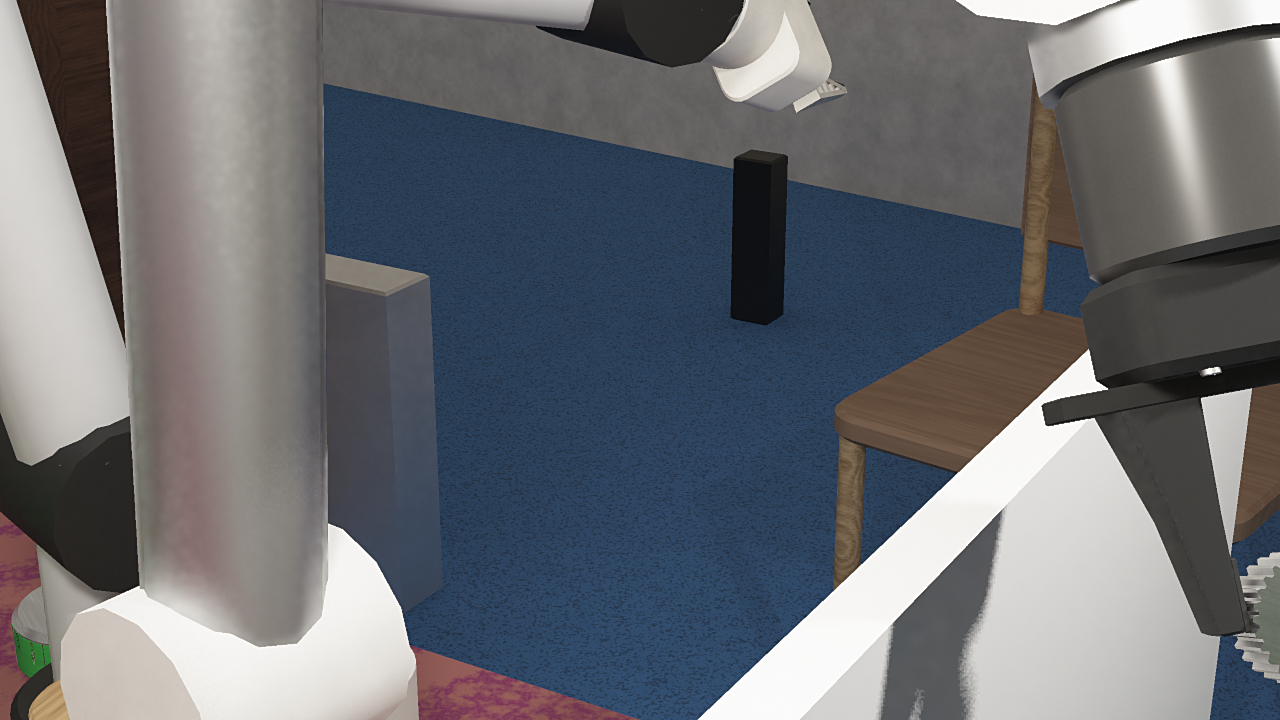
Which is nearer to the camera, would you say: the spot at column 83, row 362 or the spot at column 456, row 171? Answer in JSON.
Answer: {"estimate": "spot at column 83, row 362"}
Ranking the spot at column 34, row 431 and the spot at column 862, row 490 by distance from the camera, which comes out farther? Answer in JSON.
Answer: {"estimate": "spot at column 862, row 490"}
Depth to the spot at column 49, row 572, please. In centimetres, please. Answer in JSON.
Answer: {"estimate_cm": 95.5}
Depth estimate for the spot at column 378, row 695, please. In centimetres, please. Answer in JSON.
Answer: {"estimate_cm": 77.8}
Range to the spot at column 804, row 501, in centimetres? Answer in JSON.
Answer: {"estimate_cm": 278.5}
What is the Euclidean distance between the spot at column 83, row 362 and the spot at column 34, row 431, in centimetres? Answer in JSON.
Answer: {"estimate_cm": 4.4}
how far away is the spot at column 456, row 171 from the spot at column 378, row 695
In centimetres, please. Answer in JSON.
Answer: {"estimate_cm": 374.3}
